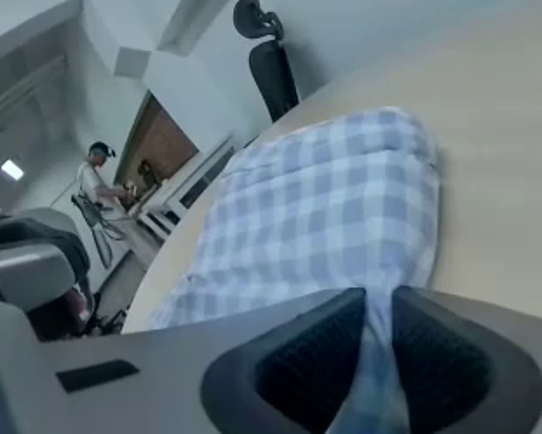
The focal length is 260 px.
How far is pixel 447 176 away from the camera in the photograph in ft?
0.42

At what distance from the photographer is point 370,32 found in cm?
84.8

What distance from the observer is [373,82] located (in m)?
0.42

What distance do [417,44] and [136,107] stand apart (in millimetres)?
2670

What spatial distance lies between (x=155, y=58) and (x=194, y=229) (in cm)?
158.6

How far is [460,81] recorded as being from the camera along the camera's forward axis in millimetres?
202

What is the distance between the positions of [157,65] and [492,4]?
189.9 cm

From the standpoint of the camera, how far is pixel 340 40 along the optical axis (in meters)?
0.96

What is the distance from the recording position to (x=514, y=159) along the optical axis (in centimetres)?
10.0

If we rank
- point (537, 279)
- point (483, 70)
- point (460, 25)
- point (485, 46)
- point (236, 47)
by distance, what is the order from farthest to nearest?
point (236, 47) → point (460, 25) → point (485, 46) → point (483, 70) → point (537, 279)

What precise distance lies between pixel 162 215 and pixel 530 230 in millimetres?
2195

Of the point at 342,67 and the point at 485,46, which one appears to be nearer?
the point at 485,46

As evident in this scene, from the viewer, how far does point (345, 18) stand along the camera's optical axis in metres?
0.87

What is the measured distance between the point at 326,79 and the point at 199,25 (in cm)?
87.1

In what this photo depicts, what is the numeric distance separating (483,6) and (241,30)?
0.89 m

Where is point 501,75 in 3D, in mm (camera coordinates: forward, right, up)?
(154, 203, 127)

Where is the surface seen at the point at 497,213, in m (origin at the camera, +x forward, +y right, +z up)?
(0.096, 0.105, -0.003)

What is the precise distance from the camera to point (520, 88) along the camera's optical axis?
0.13 m

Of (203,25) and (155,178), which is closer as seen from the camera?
(203,25)

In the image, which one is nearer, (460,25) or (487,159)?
(487,159)

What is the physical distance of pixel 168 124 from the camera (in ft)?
8.44

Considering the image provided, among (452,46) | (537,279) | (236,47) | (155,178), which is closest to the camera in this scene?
(537,279)

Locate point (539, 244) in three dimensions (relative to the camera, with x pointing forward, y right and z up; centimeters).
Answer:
(7.2, 10.5, -1.8)
